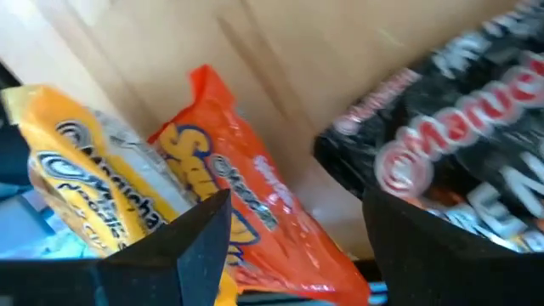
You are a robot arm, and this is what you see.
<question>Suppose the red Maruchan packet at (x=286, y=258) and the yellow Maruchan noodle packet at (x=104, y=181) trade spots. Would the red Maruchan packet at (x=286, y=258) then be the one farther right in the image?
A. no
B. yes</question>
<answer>A. no</answer>
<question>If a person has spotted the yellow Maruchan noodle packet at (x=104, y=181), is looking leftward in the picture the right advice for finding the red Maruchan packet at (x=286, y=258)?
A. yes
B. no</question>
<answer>B. no</answer>
